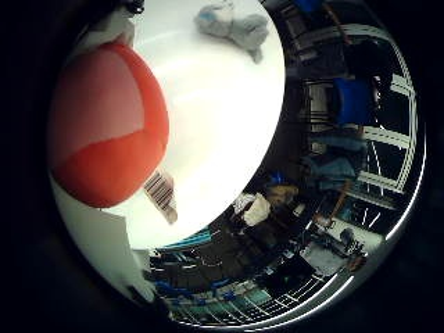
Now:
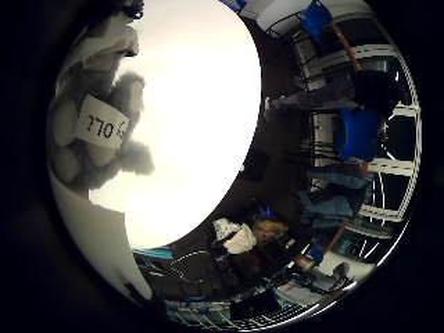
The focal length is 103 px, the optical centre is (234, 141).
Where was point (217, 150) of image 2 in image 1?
[262, 100]
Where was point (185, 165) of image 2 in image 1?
[238, 115]
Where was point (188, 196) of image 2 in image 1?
[242, 148]
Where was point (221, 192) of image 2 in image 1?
[267, 140]
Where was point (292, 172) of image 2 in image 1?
[292, 141]
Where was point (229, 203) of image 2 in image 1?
hidden
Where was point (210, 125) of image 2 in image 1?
[254, 78]
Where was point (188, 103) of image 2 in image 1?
[233, 57]
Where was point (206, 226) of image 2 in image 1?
hidden
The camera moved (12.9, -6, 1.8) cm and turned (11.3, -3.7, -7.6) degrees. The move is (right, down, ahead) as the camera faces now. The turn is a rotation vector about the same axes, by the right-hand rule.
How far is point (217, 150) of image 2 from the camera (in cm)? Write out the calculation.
Match in image 1: (262, 100)
Lens distortion: small
Without the rotation = (262, 100) rotated by (-11.3, 3.7, 7.6) degrees = (271, 126)
Parallax in x = 271 - 217 = 54 px
Pixels from centre = 271 - 234 = 37 px
Depth = (focal length * move right - pixels from centre * move ahead) / parallax = (103 * 12.9 - 37 * 1.8) / 54 = (1328.7 - 66.6) / 54 = 1262.1 / 54 = 23.4 cm
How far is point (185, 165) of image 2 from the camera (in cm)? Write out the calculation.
Match in image 1: (238, 115)
Lens distortion: too large to triangulate
Depth by eye ~ 19.8 cm
